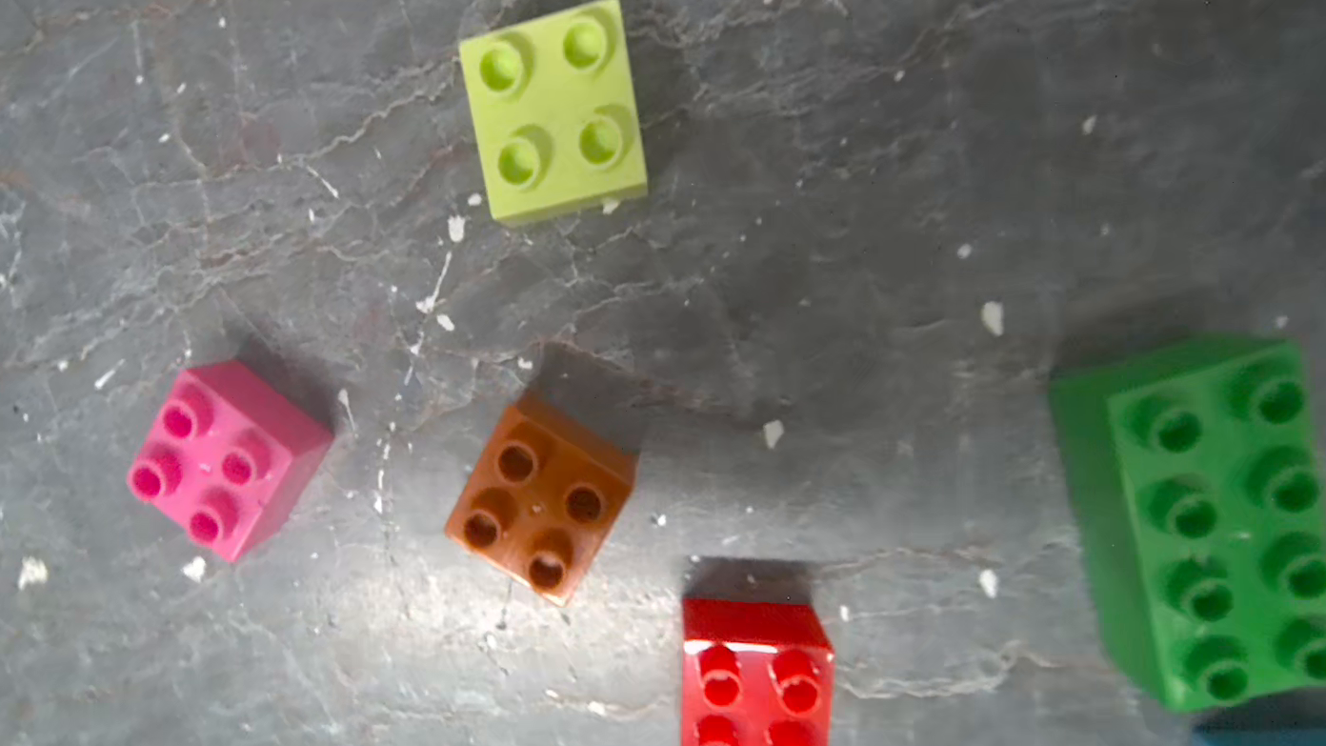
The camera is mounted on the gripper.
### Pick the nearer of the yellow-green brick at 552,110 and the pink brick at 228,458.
The yellow-green brick.

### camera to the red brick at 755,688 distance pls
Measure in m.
0.140m.

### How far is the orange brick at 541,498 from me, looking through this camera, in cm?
13.9cm.

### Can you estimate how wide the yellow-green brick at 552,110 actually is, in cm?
3.2cm.

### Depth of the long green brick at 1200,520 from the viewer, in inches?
4.8in.

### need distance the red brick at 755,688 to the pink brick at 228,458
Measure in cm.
12.7cm.

